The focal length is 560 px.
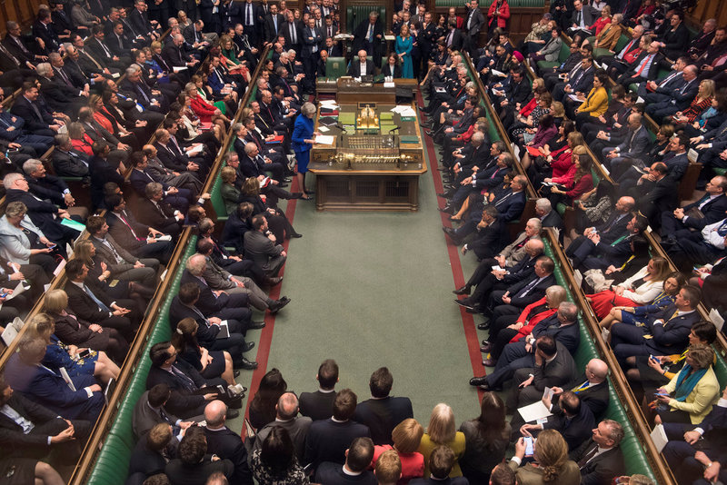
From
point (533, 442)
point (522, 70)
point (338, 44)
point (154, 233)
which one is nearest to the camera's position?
point (533, 442)

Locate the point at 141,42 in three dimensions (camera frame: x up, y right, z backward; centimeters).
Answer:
(398, -442, -1108)

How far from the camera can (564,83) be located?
397 inches

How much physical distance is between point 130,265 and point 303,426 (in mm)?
2808

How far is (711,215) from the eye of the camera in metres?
5.78

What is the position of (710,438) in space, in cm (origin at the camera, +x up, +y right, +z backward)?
(-134, 237, -381)

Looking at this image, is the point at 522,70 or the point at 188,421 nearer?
the point at 188,421

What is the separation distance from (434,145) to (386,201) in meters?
2.66

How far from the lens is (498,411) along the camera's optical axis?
3.70 m

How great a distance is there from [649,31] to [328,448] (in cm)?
968

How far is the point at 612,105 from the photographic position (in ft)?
27.5

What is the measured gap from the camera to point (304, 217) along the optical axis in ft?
26.5

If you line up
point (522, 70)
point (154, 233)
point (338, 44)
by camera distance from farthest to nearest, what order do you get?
point (338, 44), point (522, 70), point (154, 233)

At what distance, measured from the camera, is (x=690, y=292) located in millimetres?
4434

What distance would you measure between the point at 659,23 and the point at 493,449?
9528mm

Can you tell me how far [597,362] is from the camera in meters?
4.09

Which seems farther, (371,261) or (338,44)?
(338,44)

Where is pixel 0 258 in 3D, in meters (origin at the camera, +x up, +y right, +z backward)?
(-0.15, -3.36, -5.16)

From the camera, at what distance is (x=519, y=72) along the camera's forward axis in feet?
32.3

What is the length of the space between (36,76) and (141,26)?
4.18 m

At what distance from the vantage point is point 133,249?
5.91m

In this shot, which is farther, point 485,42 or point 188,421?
point 485,42

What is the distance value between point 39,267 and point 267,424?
2.86m
